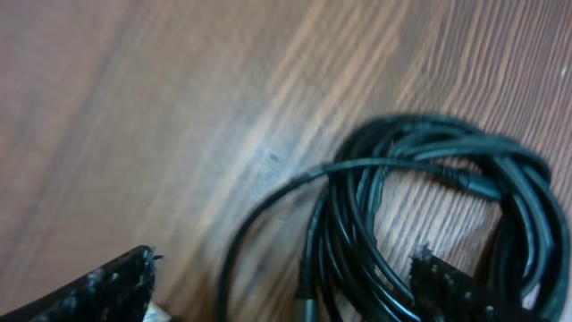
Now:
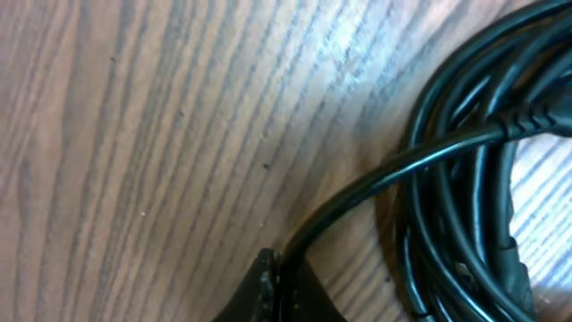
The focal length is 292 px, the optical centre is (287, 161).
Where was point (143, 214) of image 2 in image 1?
out of view
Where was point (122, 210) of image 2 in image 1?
out of view
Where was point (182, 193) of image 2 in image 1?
out of view
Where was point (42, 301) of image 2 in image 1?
out of view
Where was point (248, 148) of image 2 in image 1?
out of view
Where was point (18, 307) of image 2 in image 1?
out of view
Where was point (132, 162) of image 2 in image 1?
out of view
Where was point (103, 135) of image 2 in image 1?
out of view
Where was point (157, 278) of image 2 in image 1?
out of view
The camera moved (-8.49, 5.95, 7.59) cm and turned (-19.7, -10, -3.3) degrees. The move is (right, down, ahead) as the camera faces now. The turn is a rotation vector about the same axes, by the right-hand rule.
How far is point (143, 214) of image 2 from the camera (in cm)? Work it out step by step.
In image 1: out of view, so can't triangulate
Depth by eye ≈ 12.1 cm
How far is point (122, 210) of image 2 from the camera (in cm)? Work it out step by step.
In image 1: out of view, so can't triangulate
Depth by eye ≈ 12.3 cm
